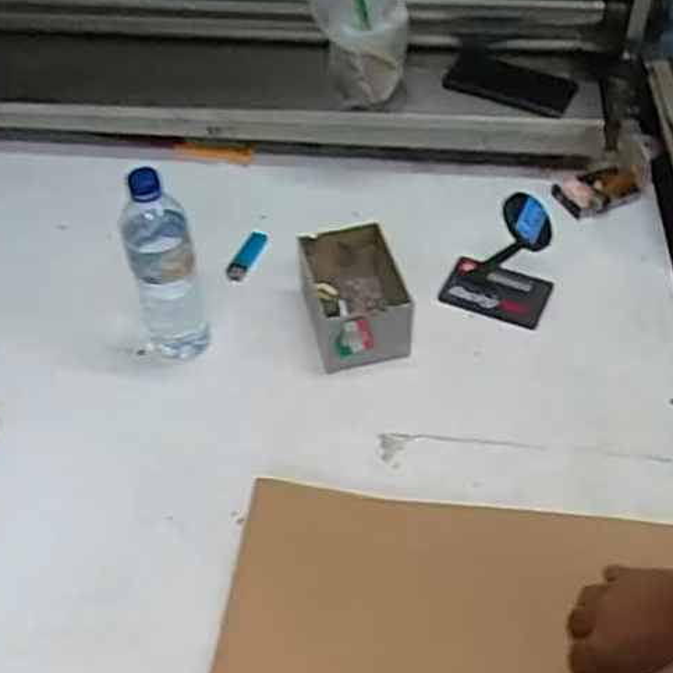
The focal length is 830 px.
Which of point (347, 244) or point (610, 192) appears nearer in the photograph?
point (347, 244)

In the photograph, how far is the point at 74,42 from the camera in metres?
1.161

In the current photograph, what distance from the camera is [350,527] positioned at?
0.709 metres

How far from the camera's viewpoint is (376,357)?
885 mm

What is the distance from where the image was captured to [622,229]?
100.5cm

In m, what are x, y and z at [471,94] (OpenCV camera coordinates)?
(0.170, -0.304, 1.037)

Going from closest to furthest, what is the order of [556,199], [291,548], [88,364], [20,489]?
1. [291,548]
2. [20,489]
3. [88,364]
4. [556,199]

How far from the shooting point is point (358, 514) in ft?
2.348

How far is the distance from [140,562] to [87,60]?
78.7 cm

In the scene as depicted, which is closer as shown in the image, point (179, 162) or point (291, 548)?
point (291, 548)

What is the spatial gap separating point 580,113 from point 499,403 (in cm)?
40.8

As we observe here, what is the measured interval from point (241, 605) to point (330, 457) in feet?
0.618

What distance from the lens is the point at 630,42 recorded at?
98.0 centimetres

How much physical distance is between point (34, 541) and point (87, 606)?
3.29 inches

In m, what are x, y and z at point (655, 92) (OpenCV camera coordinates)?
(0.419, -0.321, 1.083)

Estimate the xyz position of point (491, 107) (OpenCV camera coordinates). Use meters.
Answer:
(0.192, -0.284, 1.027)

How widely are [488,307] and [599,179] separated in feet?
0.846

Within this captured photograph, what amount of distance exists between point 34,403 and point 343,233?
0.370 m

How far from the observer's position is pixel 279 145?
3.665 ft

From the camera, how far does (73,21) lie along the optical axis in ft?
3.643

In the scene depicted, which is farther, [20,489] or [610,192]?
[610,192]

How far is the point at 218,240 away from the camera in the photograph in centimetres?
105.9

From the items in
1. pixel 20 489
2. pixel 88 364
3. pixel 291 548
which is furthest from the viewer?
pixel 88 364
